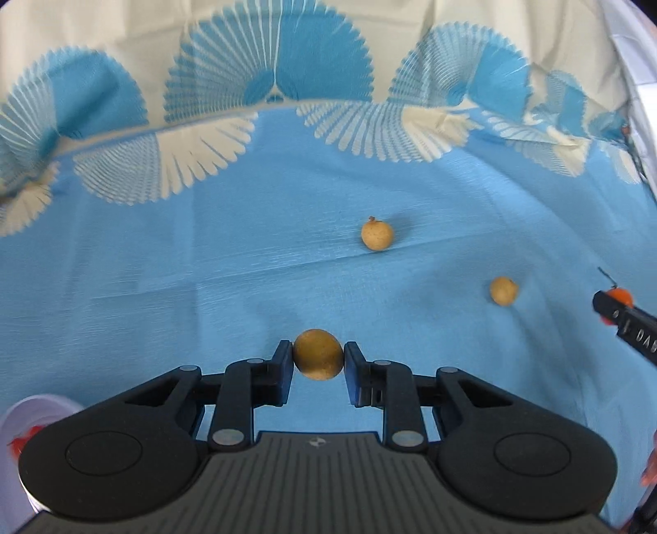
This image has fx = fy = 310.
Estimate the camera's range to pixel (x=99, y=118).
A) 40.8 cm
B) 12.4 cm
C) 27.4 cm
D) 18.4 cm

C)

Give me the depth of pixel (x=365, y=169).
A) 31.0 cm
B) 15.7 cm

A)

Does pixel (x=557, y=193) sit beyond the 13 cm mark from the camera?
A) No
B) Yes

B)

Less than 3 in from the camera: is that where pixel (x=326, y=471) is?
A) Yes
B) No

A)

